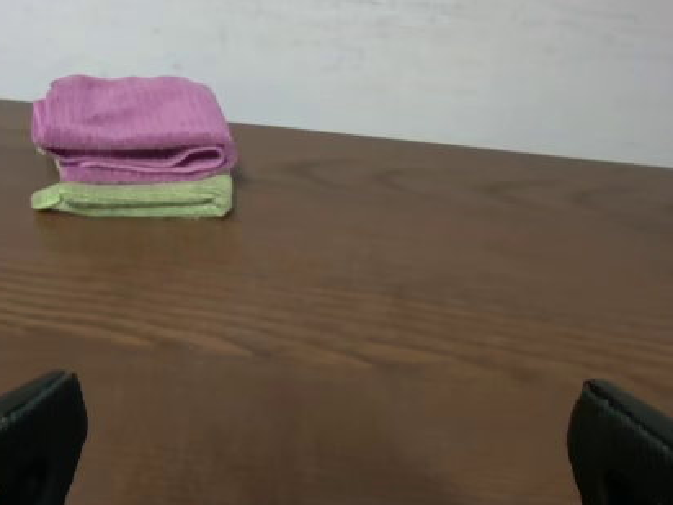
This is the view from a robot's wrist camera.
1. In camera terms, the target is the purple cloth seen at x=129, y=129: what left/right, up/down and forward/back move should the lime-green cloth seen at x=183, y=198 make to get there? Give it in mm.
left 43 millimeters, up 56 millimeters and back 6 millimeters
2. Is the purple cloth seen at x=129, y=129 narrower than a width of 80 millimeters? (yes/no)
no
